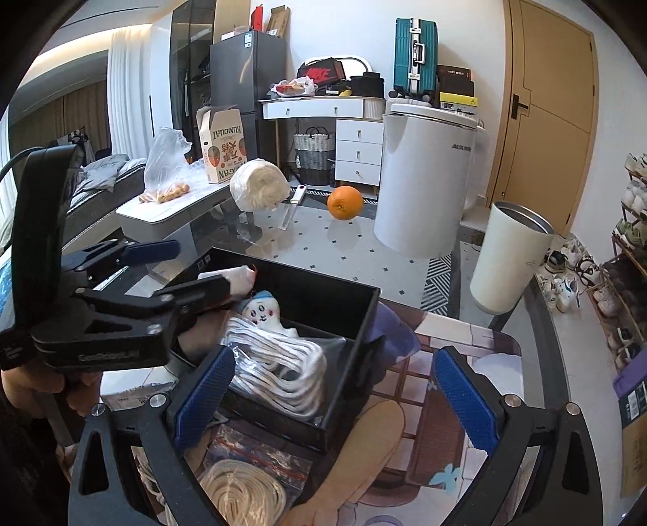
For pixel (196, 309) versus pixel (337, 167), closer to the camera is pixel (196, 309).
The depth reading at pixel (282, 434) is 14.8 centimeters.
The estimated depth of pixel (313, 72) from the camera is 146.2 centimeters.
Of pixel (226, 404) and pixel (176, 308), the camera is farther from pixel (226, 404).
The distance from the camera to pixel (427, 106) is 120.5 centimeters.
